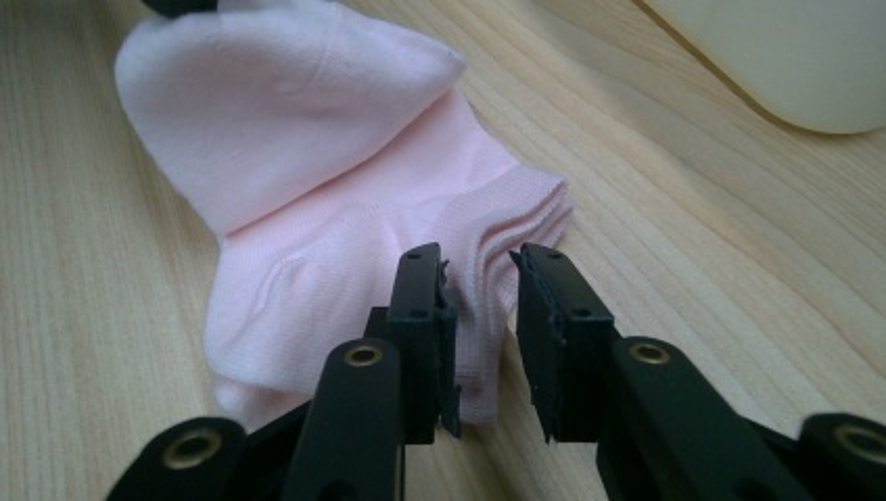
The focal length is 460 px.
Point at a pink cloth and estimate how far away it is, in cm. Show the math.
Pixel: (312, 134)
Edges: (201, 215), (566, 205)
Size in pixels = √((566 − 201)² + (215 − 205)²) = 365 px
Real size ≈ 8.6 cm
Depth = focal length × real size ÷ size in pixels = 460 × 8.6 ÷ 365 = 10.8 cm
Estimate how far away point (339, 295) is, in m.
0.092
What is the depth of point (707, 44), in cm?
15.6
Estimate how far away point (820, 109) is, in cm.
13.4
